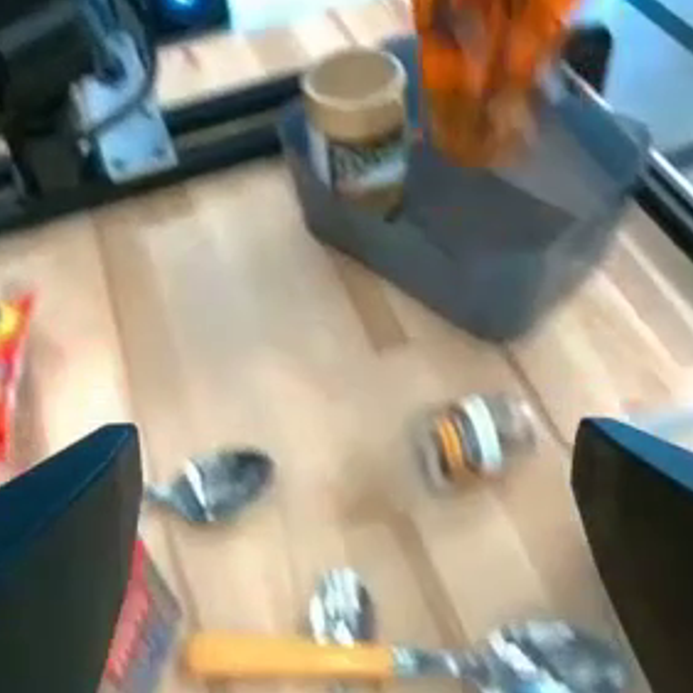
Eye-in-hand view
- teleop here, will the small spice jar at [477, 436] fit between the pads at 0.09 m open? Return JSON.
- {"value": true}
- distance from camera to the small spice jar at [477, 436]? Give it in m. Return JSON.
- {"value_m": 0.390}
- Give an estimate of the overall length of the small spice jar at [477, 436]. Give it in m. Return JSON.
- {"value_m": 0.061}
